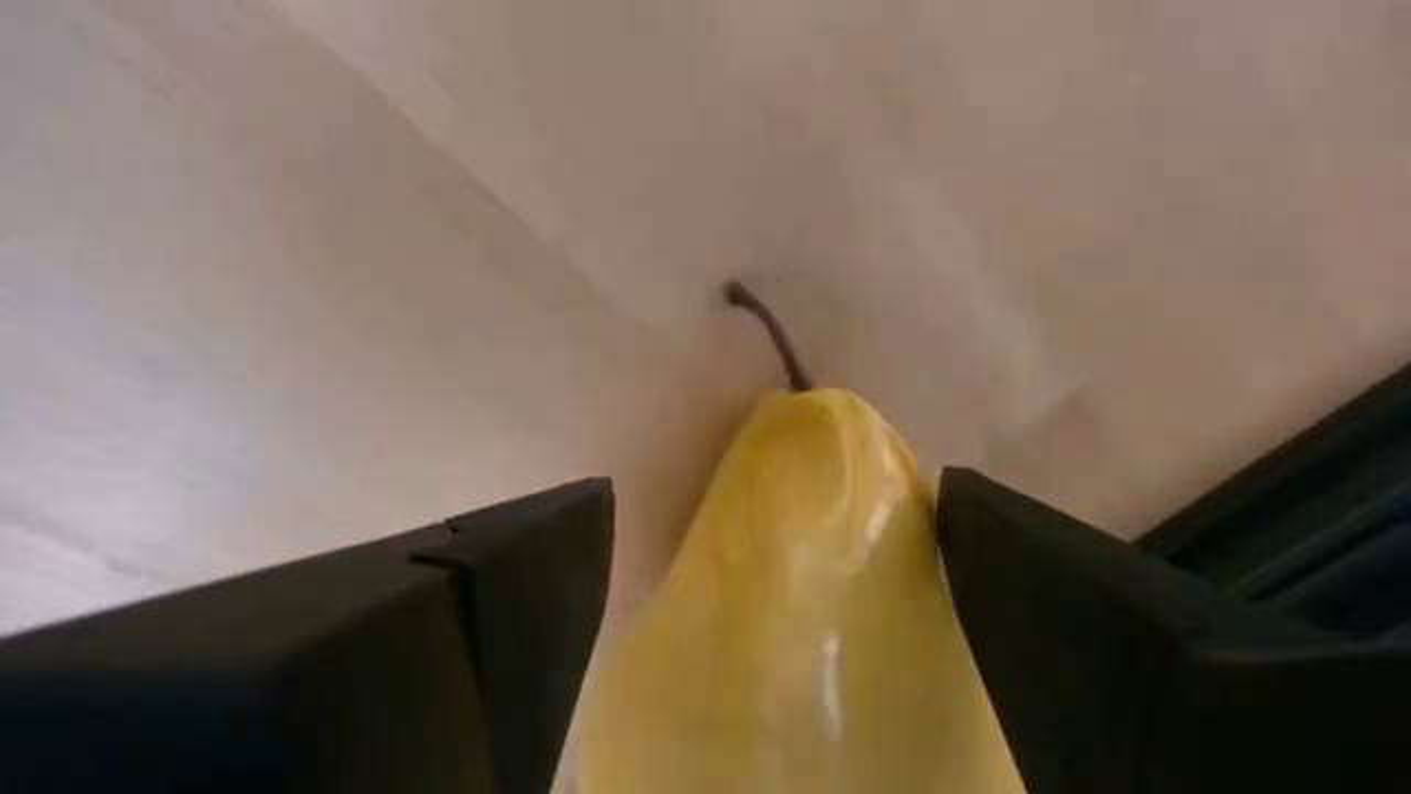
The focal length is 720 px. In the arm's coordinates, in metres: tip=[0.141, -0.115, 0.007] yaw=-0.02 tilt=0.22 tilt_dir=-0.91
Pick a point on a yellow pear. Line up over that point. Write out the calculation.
Yellow pear: pixel (805, 596)
Where the gripper would land: (770, 520)
Error right in the image ≈ 0.003 m
Error up in the image ≈ -0.005 m
Image right, in the arm's axes = (cos(yaw), sin(yaw)) = (cos(-0.02), sin(-0.02)) = (1.000, -0.020)
Image up, in the arm's axes = (-sin(yaw), cos(yaw)) = (0.020, 1.000)
Move = error right * image right + error up * image up = 0.003 * (1.000, -0.020) + (-0.005) * (0.020, 1.000) = (0.003, -0.005) m
Target = tip + move = (0.141, -0.115) + (0.003, -0.005) = (0.144, -0.120) m
Distance to move = sqrt(0.003^2 + (-0.005)^2) = 0.006 m
Lined up before the move (within 0.02 m)? 0.006 < 0.02, so yes
